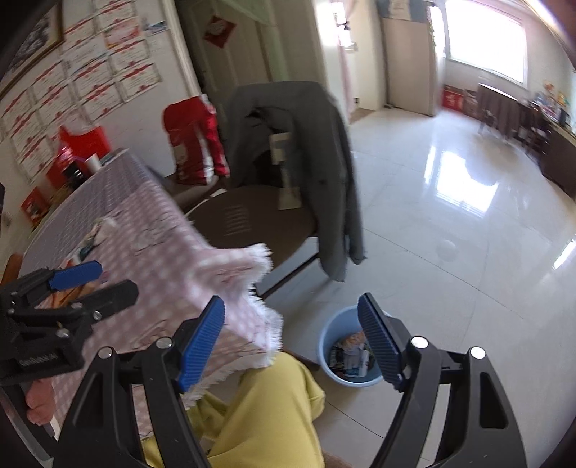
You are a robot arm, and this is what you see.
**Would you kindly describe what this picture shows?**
It shows a room with a shiny pale floor, a cloth-covered table on the left, a chair with a dark jacket draped over it, a blue basin holding small items on the floor, and black gripper parts in the foreground.

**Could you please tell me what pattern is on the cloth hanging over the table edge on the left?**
It has a checked pattern in pale and pinkish tones.

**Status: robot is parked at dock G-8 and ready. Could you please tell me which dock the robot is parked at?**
Dock G-8

**which is nearer, the spot at column 347, row 57 or the table @ column 162, row 244
Answer in JSON.**
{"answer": "table @ column 162, row 244"}

**From the camera's point of view, how much farther is the spot at column 367, row 206 than the spot at column 220, row 291? I need it in m. Answer in JSON.**
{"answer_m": 1.000}

